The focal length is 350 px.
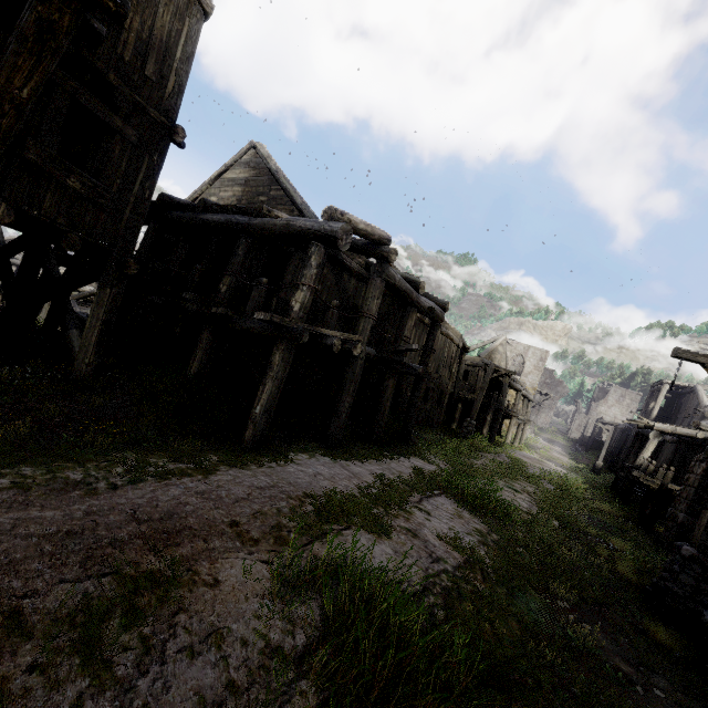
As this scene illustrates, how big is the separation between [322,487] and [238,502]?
1.66 m

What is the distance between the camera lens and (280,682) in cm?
248

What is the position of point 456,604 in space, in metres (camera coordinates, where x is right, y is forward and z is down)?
(1.16, 4.02, 2.84)

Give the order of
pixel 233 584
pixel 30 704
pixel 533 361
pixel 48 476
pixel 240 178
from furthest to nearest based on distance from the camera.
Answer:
pixel 533 361 > pixel 240 178 > pixel 48 476 > pixel 233 584 > pixel 30 704

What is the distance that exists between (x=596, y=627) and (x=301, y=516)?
4.07 metres

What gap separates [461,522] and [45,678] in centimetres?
590

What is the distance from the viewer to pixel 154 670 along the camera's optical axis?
90.4 inches

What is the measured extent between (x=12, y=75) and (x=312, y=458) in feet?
22.7

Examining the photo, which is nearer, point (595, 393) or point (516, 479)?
point (516, 479)

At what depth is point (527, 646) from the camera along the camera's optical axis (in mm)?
3914

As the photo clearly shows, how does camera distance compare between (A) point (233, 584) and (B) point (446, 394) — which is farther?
(B) point (446, 394)

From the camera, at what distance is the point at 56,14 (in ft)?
13.3

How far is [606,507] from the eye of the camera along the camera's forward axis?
14094 mm

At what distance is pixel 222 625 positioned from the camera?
9.08ft

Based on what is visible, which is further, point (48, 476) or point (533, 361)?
point (533, 361)

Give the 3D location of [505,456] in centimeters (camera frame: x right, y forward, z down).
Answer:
(794, 1862, 538)

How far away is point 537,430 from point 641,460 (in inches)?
1530

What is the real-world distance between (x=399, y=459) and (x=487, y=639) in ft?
18.1

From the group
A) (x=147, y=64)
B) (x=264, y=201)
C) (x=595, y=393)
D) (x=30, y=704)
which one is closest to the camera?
(x=30, y=704)

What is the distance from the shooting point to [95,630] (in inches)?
93.4

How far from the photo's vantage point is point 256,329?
24.0 ft

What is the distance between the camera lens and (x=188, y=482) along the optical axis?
4469 mm

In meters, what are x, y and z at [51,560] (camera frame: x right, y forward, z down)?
(-2.41, 2.82, 1.64)
